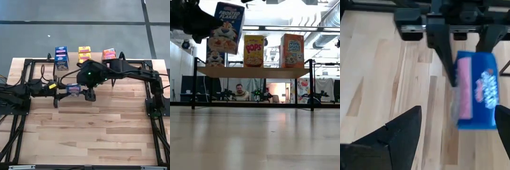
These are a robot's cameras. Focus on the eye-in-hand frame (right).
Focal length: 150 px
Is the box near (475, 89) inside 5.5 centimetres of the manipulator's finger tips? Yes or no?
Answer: Yes.
